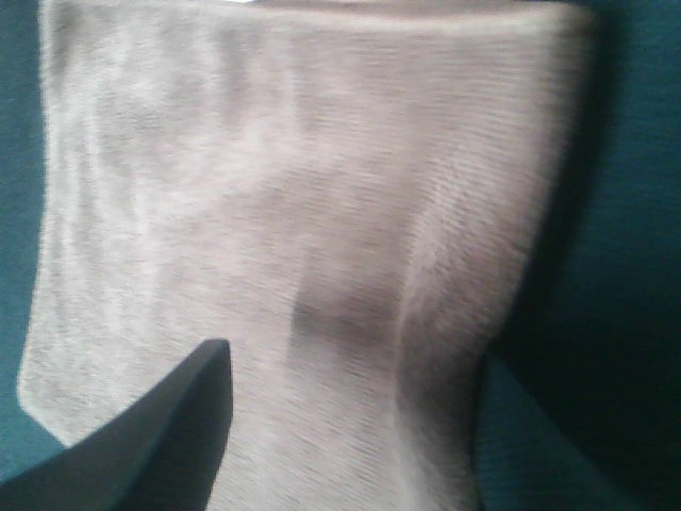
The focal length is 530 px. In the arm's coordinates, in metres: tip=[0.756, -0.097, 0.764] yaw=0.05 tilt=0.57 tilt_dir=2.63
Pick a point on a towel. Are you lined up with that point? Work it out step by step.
Towel: pixel (298, 213)
Going straight down, the gripper lands at: (353, 367)
Offset right in the image ~ -0.016 m
Offset up in the image ~ 0.036 m
Image right, in the arm's axes = (cos(yaw), sin(yaw)) = (cos(0.05), sin(0.05)) = (0.999, 0.050)
Image up, in the arm's axes = (-sin(yaw), cos(yaw)) = (-0.050, 0.999)
Move = offset right * image right + offset up * image up = -0.016 * (0.999, 0.050) + 0.036 * (-0.050, 0.999) = (-0.018, 0.035) m
Target = tip + move = (0.756, -0.097) + (-0.018, 0.035) = (0.738, -0.062) m
Length of the move = sqrt((-0.018)**2 + 0.035**2) = 0.039 m
Lined up (within 0.02 m)? 0.039 >= 0.02, so no
